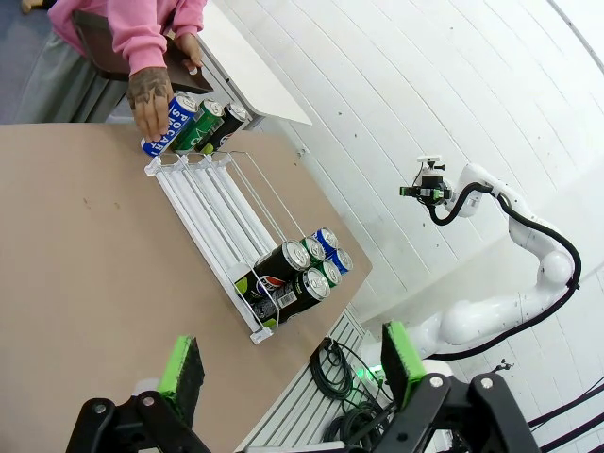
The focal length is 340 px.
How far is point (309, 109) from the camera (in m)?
2.175
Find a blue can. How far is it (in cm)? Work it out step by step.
Position in the image: (324, 235)
Edges: (319, 229), (334, 250)
Apparent span = sqrt((334 - 319)**2 + (250 - 229)**2) = 26 px
True span ~ 5.2 cm
Distance = focal length * true span / apparent span = 340 * 5.2 / 26 = 68.0 cm
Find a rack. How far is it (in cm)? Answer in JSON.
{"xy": [212, 195], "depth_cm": 69.4}
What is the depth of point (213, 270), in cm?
58.5
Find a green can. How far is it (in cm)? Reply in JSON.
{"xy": [206, 120], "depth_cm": 64.1}
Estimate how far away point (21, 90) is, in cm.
133.1
